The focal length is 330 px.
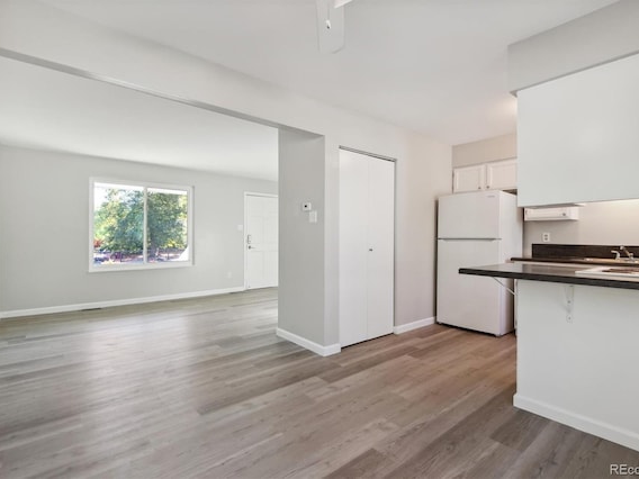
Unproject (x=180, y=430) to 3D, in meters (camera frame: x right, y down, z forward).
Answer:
(-0.83, 1.15, 2.01)

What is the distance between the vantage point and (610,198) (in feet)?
6.28

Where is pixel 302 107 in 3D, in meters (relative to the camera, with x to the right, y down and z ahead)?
(-0.16, -1.22, 3.08)

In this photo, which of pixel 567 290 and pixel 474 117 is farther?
pixel 474 117

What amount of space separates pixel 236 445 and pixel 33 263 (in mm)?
4896

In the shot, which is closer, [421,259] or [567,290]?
[567,290]

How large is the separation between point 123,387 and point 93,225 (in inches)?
149

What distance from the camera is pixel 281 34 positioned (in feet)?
7.23

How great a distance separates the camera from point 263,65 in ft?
8.49

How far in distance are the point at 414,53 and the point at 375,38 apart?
1.17 ft

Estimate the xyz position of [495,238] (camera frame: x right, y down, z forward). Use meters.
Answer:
(2.01, -0.01, 3.79)

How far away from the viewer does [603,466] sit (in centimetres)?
167

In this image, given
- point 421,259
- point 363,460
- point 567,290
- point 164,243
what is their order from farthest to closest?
1. point 164,243
2. point 421,259
3. point 567,290
4. point 363,460

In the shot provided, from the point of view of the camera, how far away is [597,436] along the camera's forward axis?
1.91m

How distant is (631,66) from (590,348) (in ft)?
5.30

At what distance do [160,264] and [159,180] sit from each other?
152 centimetres

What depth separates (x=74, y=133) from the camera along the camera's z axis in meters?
4.16

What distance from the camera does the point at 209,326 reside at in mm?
4332

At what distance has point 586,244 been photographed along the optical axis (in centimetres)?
360

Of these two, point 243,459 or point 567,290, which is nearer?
point 243,459

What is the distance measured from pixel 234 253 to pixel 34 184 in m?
3.34

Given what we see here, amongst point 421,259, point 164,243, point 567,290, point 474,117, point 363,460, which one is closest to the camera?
point 363,460

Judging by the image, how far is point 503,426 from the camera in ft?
6.65
